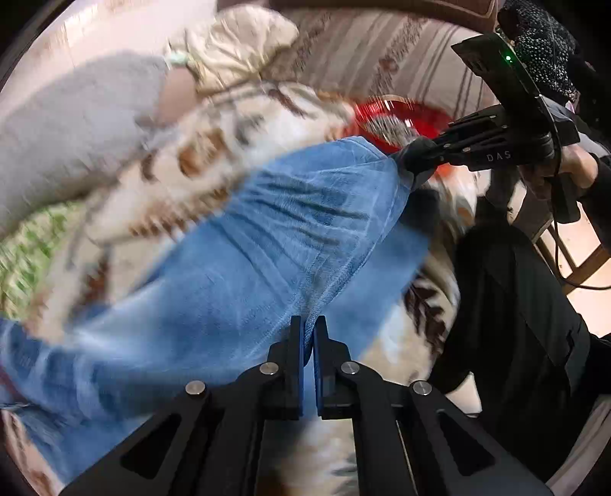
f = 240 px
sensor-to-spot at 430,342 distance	18.6 cm
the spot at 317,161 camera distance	22.9 cm
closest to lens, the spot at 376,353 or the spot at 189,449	The spot at 189,449
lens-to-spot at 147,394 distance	13.0 cm
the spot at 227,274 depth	17.5 cm
